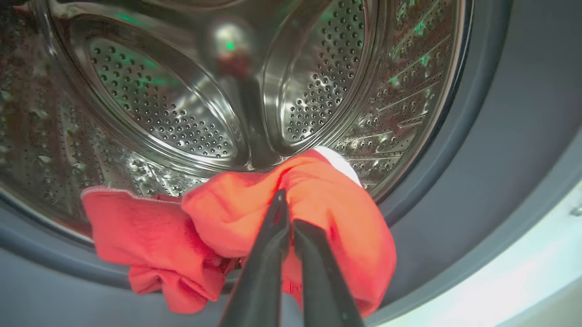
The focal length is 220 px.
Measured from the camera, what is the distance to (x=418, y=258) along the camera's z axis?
17.1 centimetres

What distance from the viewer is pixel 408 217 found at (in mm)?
194

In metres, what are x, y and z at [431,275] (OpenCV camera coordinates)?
(0.102, 0.073, 0.159)

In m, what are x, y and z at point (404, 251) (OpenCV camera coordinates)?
(0.094, 0.064, 0.182)

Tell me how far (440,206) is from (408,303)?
0.078m

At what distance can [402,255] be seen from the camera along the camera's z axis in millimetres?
182

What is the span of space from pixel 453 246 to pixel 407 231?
0.038 m

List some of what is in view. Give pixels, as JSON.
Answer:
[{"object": "clothes", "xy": [218, 218]}, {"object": "grey gasket", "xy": [500, 114]}, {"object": "steel drum", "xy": [159, 104]}]

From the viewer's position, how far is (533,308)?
15.3 centimetres

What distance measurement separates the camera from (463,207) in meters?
0.159

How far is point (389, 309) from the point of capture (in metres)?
0.171

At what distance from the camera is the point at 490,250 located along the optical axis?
134mm

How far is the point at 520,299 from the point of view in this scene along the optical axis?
0.148 metres
